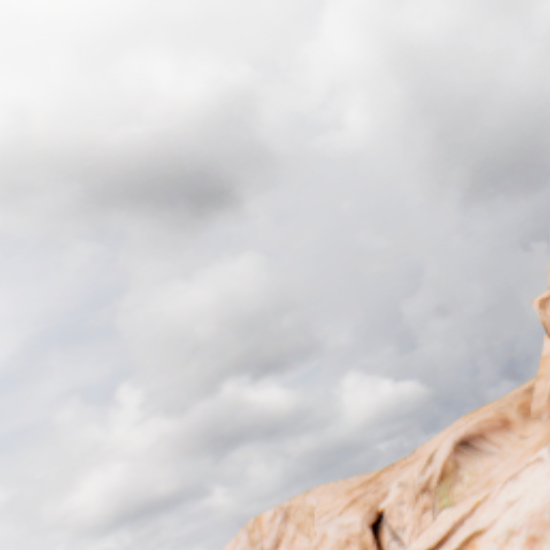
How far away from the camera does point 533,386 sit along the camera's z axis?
38572mm

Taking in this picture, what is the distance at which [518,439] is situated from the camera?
35251 millimetres

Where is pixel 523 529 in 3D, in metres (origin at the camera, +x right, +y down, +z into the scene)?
(5.48, 5.41, 15.22)

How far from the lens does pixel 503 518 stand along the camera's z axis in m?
15.8

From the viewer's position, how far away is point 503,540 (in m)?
15.5

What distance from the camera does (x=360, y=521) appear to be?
42499 millimetres

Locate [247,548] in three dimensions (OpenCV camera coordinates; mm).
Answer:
(-1220, 19502, 56168)

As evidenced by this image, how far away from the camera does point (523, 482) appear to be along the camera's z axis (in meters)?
16.3

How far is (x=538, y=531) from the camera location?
15.0 meters

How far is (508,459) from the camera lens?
34.1m

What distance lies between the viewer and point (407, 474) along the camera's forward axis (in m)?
41.9
